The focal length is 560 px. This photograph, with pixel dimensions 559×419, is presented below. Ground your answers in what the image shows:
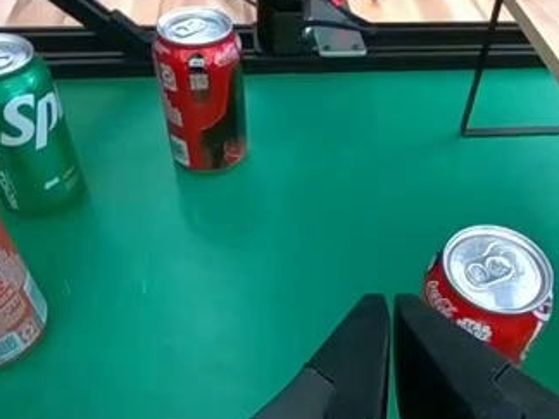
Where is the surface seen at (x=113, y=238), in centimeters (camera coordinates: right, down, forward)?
(-12.4, 2.2, 44.2)

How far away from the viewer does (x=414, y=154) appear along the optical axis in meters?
0.508

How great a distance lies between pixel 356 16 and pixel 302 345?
40.8 cm

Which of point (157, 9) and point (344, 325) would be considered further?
point (157, 9)

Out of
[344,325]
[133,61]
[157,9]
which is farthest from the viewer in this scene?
[157,9]

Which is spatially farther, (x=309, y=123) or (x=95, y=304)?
(x=309, y=123)

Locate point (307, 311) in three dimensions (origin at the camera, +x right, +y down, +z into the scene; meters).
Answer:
(0.021, 0.071, 0.392)

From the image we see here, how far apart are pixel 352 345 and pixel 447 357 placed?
0.044ft

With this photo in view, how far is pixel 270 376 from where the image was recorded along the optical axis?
358 millimetres

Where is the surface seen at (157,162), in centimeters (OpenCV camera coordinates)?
(-10.3, -4.0, 50.4)

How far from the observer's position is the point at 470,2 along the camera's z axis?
0.714m

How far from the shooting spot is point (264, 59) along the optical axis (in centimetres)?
59.9

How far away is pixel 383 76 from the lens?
597mm

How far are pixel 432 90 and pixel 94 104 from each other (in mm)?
338

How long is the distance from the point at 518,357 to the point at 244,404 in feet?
0.551

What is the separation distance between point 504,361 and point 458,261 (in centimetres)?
20.1

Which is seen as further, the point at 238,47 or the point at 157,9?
the point at 157,9

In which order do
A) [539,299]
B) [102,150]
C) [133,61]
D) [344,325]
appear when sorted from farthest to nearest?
[133,61] → [102,150] → [539,299] → [344,325]

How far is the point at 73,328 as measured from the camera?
0.388 m

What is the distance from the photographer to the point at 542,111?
21.82 inches

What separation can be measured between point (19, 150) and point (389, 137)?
30.5 cm

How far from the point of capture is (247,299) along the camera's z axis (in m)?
0.400

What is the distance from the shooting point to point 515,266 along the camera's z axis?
263 millimetres
